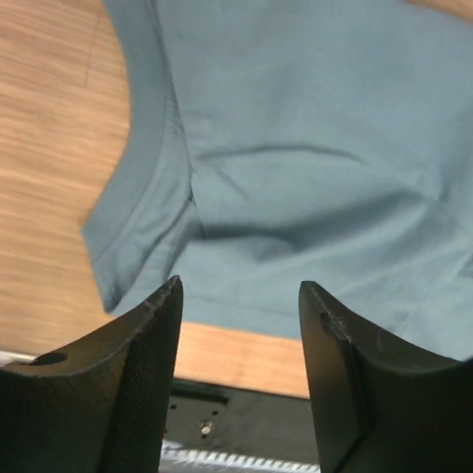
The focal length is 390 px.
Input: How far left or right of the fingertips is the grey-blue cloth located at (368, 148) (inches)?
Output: Right by 3.1 in.
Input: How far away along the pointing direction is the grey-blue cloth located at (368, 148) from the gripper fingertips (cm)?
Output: Approx. 11.9 cm.
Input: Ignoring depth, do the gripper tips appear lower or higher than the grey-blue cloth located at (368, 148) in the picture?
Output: Lower.
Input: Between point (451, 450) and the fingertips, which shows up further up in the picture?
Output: The fingertips.
